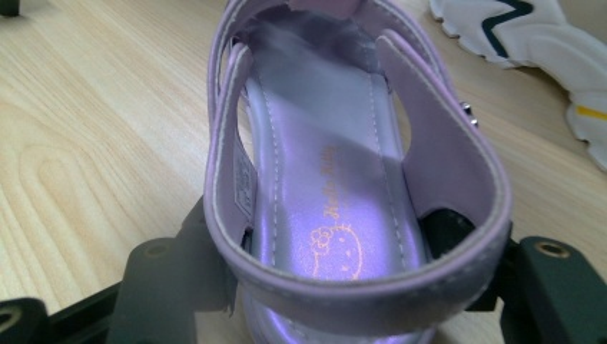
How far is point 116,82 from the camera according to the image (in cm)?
15.3

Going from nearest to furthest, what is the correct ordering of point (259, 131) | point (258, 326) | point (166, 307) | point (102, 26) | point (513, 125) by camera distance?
point (166, 307)
point (258, 326)
point (259, 131)
point (513, 125)
point (102, 26)

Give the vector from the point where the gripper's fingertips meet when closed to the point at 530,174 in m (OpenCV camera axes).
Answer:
(0.079, -0.006, 0.007)

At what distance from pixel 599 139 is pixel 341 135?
0.102 meters

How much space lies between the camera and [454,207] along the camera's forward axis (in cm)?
7.5

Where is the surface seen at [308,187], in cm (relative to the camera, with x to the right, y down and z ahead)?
(0.2, 0.5, 9.4)

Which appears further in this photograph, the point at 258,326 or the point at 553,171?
the point at 553,171

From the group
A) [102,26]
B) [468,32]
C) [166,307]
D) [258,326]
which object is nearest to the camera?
[166,307]

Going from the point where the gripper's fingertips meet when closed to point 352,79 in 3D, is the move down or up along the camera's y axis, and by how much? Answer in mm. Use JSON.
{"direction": "up", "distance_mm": 42}

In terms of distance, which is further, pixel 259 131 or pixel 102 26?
pixel 102 26

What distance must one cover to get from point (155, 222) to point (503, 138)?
5.56 inches

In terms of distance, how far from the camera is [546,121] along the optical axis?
0.132m

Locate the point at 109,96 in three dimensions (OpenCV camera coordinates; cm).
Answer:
(-9.3, -3.6, 14.8)

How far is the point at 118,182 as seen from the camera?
0.122 m

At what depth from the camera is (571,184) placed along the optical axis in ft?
0.381

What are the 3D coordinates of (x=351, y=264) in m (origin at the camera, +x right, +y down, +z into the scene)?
(0.013, 0.024, 0.081)

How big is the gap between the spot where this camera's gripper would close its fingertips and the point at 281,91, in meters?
0.041

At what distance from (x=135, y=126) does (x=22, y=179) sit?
47 mm

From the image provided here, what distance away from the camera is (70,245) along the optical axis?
0.358 feet

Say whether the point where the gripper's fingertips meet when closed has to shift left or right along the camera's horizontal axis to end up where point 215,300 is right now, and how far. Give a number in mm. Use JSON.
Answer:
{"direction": "left", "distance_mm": 28}

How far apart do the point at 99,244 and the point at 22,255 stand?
0.086 ft

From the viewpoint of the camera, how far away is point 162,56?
16.3 centimetres

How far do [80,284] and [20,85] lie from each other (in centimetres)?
11.7

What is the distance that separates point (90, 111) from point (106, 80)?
0.79 inches

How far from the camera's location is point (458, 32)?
0.157 metres

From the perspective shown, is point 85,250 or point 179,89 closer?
point 85,250

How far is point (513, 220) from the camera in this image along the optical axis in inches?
4.32
